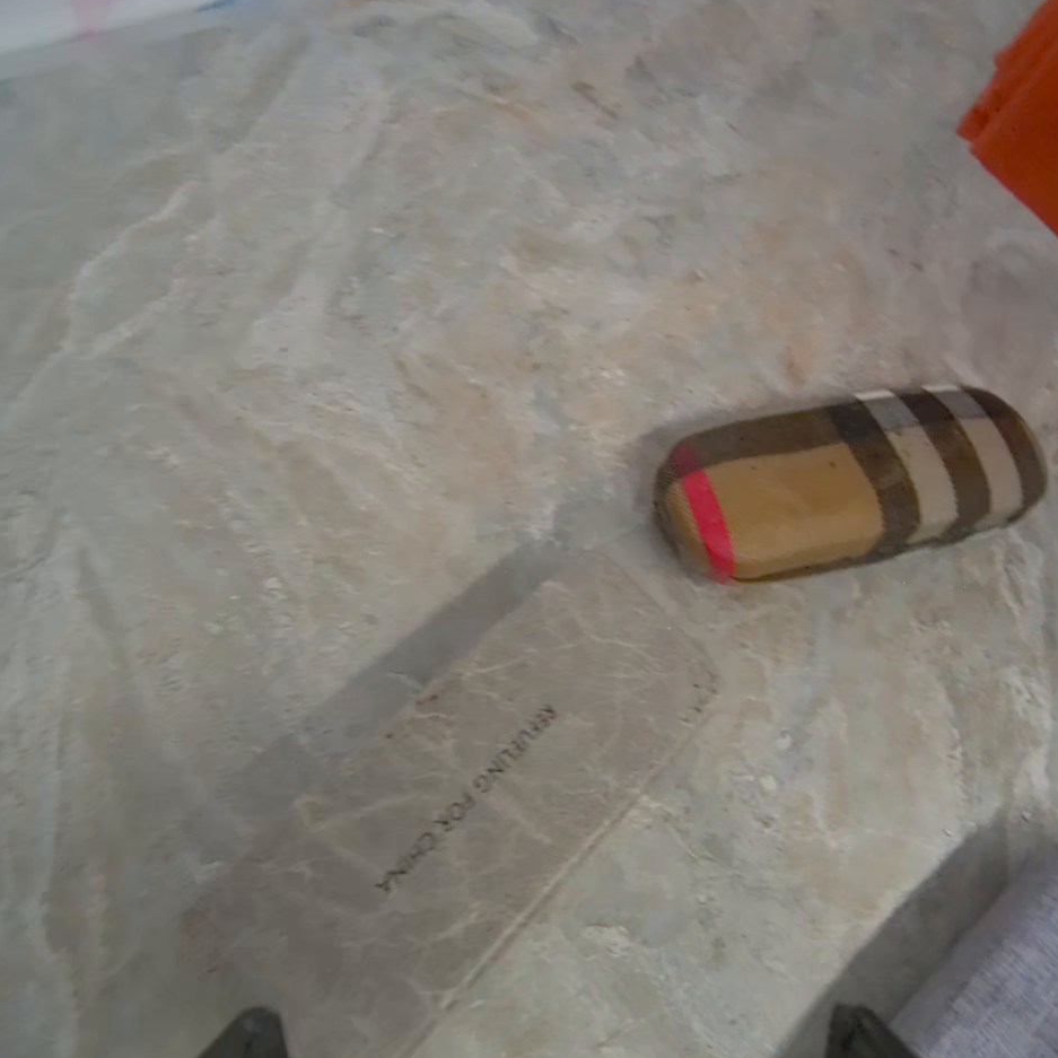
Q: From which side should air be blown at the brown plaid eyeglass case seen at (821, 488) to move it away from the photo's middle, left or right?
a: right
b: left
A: b
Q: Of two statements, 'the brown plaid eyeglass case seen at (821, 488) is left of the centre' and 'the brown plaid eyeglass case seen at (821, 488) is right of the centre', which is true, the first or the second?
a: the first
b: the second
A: b
